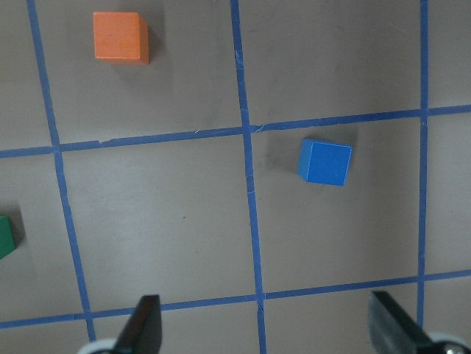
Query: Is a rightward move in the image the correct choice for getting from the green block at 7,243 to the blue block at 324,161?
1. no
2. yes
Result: 2
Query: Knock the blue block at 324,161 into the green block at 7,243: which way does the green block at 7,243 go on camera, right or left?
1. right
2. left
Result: 2
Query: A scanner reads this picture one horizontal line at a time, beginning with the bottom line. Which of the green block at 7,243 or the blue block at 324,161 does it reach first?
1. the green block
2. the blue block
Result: 1
